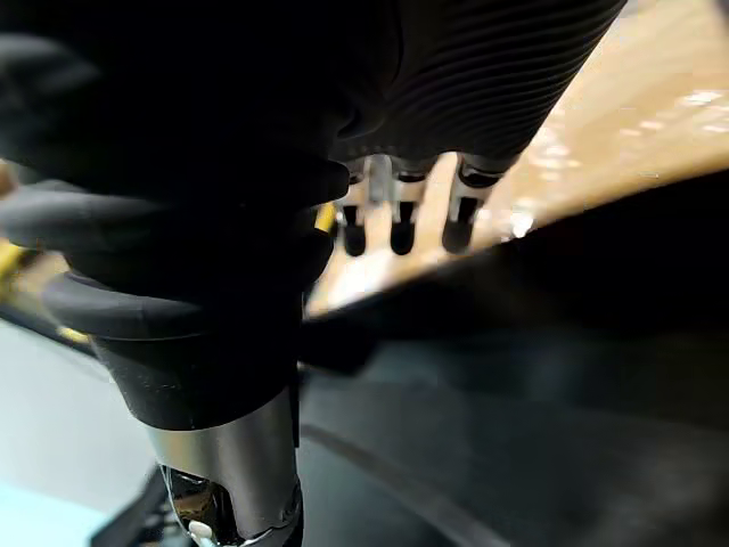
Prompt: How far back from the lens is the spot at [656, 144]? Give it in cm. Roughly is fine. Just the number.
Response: 10

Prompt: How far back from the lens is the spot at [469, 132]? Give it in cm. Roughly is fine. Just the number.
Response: 8

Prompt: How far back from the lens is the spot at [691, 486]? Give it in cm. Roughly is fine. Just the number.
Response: 7

